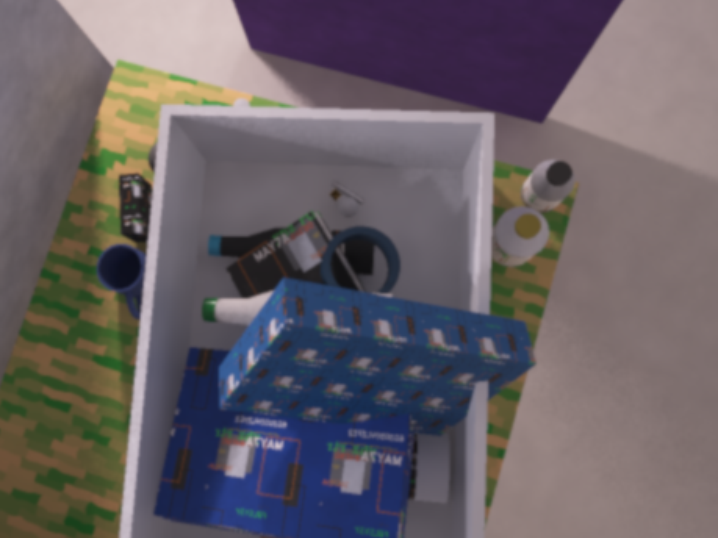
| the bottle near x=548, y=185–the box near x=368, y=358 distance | 37.4 centimeters |
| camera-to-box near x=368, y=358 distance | 86.4 centimeters |
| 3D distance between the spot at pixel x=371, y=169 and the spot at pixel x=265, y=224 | 17.3 centimeters |
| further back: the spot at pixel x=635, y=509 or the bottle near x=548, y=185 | the spot at pixel x=635, y=509 |
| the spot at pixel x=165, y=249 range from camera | 99.5 centimeters |
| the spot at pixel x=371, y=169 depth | 119.2 centimeters |
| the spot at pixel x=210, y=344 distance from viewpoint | 116.2 centimeters |
